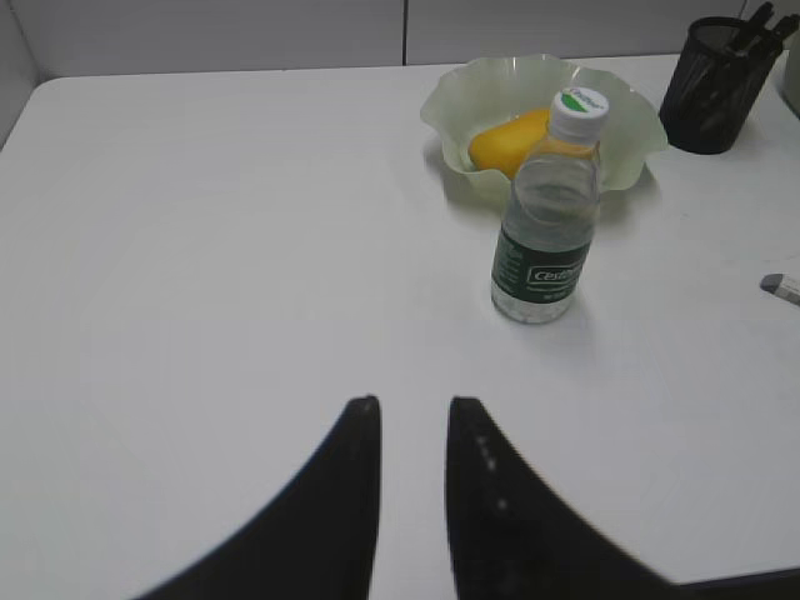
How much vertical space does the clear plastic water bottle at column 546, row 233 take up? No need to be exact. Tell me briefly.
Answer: I'd say 0.17 metres.
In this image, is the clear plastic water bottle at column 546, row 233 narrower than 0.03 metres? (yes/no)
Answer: no
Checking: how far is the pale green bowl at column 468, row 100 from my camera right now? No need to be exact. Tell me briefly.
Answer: 0.60 metres, roughly.
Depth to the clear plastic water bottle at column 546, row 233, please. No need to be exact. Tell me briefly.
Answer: Its depth is about 0.39 metres.
